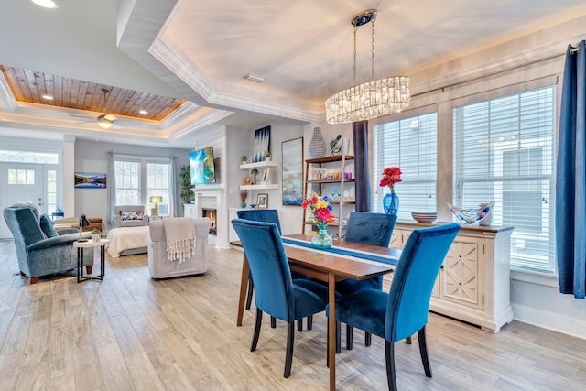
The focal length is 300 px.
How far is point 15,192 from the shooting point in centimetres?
764

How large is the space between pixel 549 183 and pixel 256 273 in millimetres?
2754

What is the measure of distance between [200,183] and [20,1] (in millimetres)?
5042

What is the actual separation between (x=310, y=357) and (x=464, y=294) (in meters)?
1.66

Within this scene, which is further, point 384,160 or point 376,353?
point 384,160

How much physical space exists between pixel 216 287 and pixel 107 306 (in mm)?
1207

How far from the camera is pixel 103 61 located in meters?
3.32

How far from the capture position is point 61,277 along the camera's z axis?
4.21 metres

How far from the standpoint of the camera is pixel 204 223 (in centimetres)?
448

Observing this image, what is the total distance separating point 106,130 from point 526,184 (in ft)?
26.6

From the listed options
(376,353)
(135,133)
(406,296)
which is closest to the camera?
(406,296)

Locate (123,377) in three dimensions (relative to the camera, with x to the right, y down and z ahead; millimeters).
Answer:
(-1113, 1194, 1964)

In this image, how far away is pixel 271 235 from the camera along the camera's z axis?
6.20ft

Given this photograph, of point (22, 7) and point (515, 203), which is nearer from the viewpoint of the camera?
point (22, 7)

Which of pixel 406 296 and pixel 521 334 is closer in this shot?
pixel 406 296

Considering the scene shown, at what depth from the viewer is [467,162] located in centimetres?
330

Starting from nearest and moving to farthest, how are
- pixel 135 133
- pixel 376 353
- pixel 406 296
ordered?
pixel 406 296 < pixel 376 353 < pixel 135 133

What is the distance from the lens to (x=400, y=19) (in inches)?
101

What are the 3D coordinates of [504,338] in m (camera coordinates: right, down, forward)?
(1.80, 1.21, 2.54)

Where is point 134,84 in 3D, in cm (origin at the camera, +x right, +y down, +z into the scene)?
(-212, -148, 399)

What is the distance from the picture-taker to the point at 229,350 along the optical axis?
2326 millimetres

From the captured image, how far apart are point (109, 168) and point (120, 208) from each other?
161cm

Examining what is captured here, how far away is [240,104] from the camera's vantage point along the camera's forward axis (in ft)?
14.0
